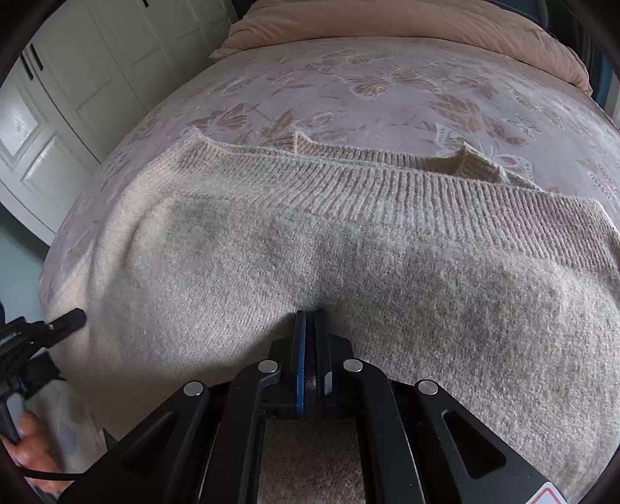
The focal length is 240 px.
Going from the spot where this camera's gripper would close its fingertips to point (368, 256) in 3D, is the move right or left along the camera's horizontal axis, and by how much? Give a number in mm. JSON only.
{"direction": "right", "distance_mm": 25}

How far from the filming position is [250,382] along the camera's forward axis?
6.5cm

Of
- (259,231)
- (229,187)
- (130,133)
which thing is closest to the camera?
(259,231)

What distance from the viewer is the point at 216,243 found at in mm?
117

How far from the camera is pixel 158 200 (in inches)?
6.09

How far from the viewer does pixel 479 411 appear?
2.63 inches

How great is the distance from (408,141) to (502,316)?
14.7 centimetres

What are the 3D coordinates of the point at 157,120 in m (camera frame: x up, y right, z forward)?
(0.291, -0.320, 0.356)

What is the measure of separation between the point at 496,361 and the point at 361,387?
6.5 centimetres

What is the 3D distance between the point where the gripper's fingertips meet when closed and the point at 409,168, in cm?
11.5

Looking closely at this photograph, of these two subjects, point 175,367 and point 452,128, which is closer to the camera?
point 175,367

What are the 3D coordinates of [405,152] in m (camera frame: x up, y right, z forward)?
(0.081, 0.071, 0.157)

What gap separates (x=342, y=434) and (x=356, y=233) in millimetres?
88

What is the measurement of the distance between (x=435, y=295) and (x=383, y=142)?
13.1 cm

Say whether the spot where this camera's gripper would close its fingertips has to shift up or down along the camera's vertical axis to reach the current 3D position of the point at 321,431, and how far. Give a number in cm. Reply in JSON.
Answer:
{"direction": "down", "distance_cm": 3.1}

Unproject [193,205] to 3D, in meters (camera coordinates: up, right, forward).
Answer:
(0.036, -0.077, 0.139)

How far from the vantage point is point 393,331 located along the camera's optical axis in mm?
92

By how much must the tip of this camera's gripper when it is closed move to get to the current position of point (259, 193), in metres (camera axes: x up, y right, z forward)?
(0.076, -0.032, 0.007)

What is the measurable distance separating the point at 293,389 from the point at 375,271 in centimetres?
6.0

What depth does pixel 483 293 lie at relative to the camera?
0.087 metres

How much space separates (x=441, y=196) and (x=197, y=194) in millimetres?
156

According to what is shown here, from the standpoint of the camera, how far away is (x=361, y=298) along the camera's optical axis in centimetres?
10.0

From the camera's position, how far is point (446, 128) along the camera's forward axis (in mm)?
167

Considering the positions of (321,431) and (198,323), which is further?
(198,323)

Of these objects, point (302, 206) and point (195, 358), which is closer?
point (195, 358)

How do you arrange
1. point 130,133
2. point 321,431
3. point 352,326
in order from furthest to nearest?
point 130,133 → point 352,326 → point 321,431

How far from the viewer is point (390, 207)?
12.0 centimetres
